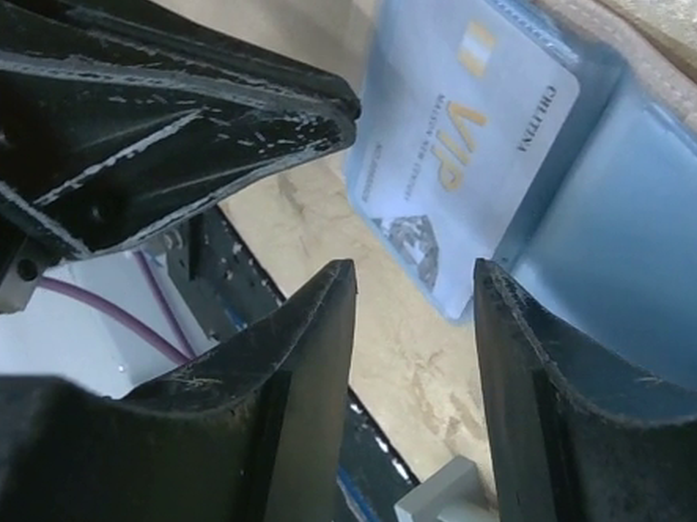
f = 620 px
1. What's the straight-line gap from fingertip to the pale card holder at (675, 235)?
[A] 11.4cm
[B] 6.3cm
[B] 6.3cm
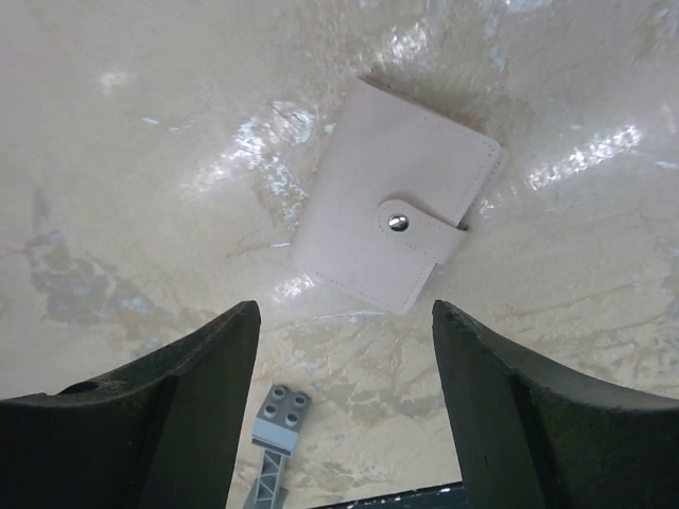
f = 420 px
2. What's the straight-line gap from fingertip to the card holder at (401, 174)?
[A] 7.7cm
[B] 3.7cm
[A] 7.7cm
